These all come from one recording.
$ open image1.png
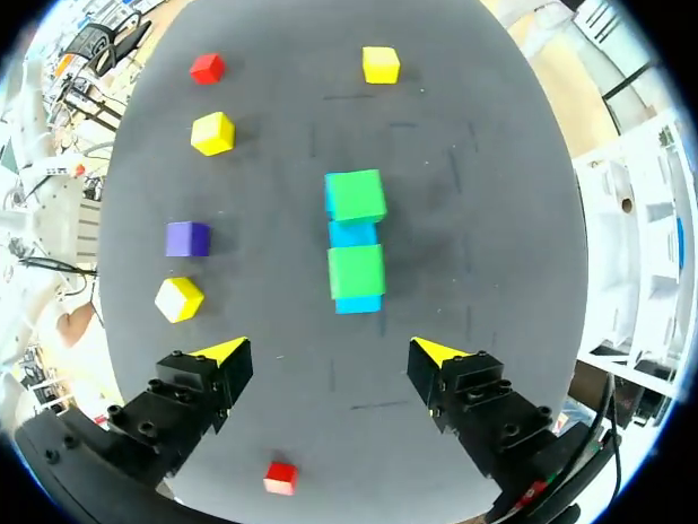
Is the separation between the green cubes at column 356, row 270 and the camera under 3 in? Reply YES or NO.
NO

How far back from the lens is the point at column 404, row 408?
Around 8 in

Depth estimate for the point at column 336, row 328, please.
Around 8 in

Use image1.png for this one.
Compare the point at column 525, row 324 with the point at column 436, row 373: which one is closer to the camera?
The point at column 436, row 373

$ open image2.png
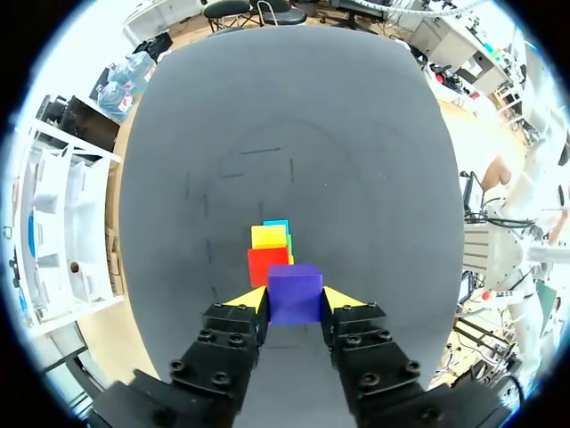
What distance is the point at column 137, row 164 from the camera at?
Around 10 in

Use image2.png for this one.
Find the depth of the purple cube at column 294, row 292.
Around 4 in

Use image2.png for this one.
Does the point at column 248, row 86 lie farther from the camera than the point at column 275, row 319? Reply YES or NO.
YES

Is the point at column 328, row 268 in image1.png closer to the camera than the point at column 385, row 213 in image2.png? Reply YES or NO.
YES

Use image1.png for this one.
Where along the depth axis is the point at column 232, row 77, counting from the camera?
Around 8 in

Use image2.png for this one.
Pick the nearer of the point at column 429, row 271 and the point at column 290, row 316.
The point at column 290, row 316

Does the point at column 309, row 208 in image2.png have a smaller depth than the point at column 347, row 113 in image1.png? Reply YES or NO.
NO

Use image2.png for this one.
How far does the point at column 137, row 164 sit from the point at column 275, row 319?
Around 14 in

